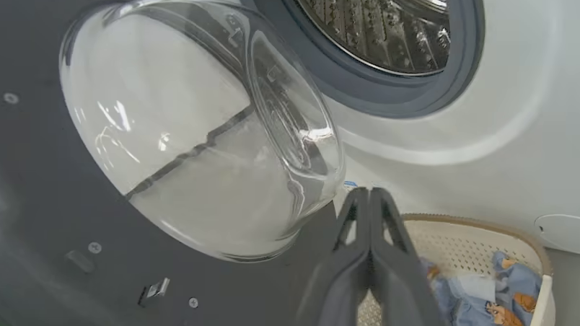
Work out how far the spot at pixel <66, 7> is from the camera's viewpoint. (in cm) About 27.2 cm.
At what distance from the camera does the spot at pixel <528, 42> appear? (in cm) About 25.8 cm.
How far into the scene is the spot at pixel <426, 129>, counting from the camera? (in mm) About 451 mm.
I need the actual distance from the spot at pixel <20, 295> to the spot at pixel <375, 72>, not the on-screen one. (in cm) About 43.2 cm.
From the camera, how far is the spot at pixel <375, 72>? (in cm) About 49.6 cm.
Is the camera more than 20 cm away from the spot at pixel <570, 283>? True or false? True.
